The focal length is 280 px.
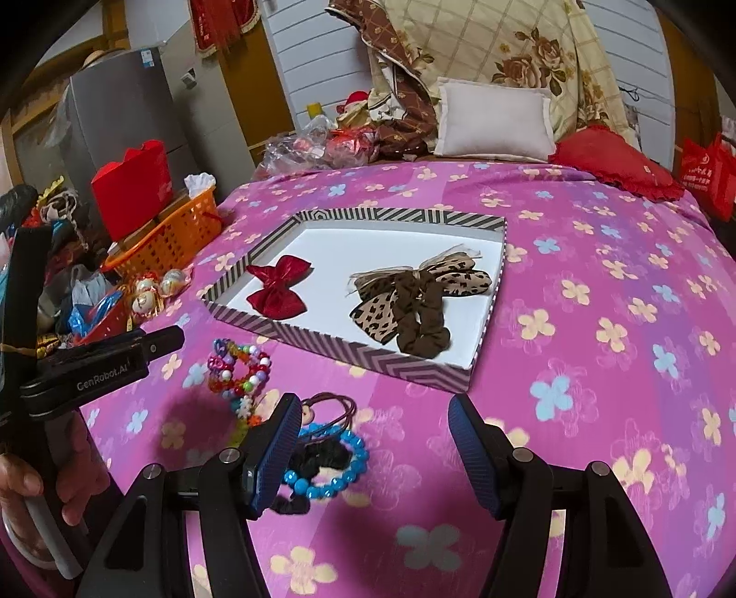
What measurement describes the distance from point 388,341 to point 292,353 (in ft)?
0.313

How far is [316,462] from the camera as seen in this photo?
178 millimetres

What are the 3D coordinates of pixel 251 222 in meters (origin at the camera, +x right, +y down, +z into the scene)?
(-0.275, -0.243, 0.584)

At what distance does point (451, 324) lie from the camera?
250 mm

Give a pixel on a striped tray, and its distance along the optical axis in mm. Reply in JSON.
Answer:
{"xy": [345, 351], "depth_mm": 224}

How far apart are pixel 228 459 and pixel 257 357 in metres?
0.214

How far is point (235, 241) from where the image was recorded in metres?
0.534

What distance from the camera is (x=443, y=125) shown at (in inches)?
30.25

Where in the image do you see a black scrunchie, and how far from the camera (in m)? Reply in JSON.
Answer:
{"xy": [318, 458], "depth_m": 0.180}

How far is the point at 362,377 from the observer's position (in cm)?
23.3

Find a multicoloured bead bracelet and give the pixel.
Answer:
(239, 368)

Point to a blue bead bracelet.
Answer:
(343, 469)

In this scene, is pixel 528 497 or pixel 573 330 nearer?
pixel 528 497

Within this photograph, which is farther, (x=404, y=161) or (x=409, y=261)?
(x=404, y=161)

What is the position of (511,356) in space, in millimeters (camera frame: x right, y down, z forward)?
(117, 24, 214)

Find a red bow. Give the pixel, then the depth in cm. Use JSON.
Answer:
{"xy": [278, 288], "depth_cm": 31.9}

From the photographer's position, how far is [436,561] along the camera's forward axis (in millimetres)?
123

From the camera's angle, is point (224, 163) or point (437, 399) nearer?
point (437, 399)

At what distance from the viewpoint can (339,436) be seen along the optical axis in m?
0.192

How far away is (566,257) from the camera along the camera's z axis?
283mm

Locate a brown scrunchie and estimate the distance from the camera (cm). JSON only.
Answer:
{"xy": [416, 297], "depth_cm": 24.8}

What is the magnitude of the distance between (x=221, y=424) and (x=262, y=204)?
614mm

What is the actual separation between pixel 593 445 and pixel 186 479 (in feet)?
0.758
